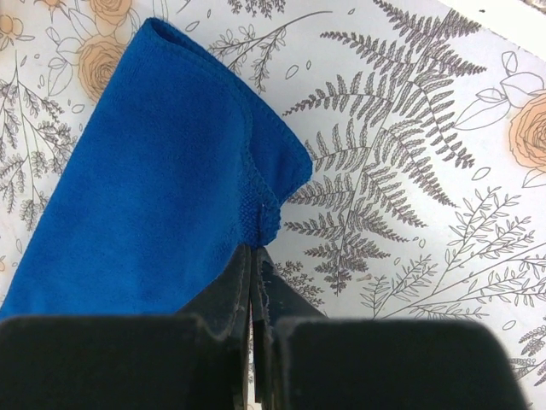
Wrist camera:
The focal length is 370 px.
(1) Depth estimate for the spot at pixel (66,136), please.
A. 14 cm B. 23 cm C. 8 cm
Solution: B.
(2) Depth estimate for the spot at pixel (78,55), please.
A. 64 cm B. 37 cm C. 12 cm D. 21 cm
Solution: D.
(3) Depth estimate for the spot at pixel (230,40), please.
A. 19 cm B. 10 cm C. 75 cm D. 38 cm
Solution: A.
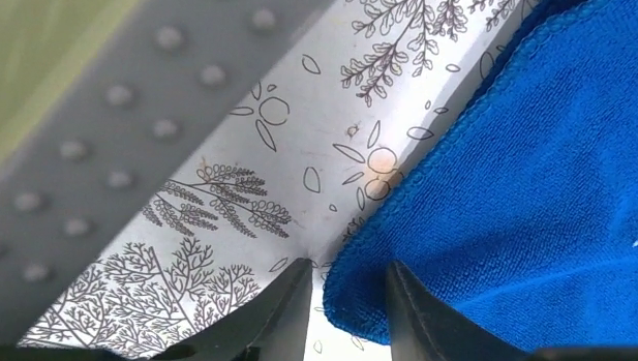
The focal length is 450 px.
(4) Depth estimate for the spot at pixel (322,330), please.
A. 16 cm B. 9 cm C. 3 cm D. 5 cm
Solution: A.
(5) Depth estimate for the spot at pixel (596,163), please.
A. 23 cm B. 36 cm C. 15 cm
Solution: C.
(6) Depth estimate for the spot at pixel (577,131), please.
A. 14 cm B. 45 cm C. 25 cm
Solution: A.
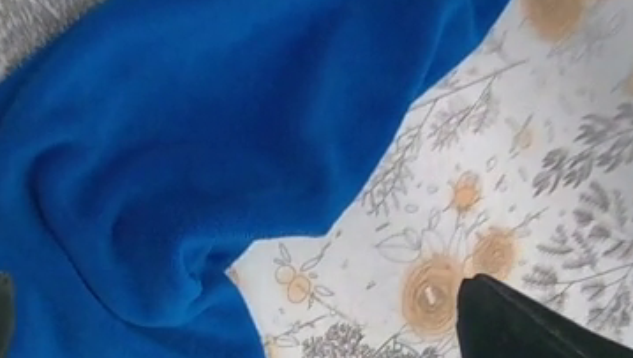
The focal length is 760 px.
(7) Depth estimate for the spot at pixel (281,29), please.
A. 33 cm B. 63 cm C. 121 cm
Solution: A.
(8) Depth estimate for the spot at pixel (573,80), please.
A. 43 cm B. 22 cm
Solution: A.
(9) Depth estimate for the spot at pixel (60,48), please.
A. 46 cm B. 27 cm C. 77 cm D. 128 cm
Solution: B.
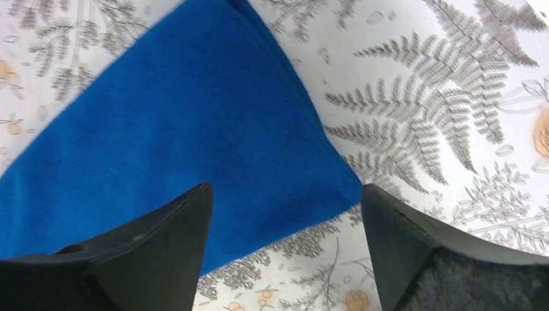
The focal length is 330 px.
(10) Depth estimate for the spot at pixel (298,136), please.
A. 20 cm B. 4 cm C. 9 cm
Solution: A.
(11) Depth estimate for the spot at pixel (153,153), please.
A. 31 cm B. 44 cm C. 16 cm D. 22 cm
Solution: D.
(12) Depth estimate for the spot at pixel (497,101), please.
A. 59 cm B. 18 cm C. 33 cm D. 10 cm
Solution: B.
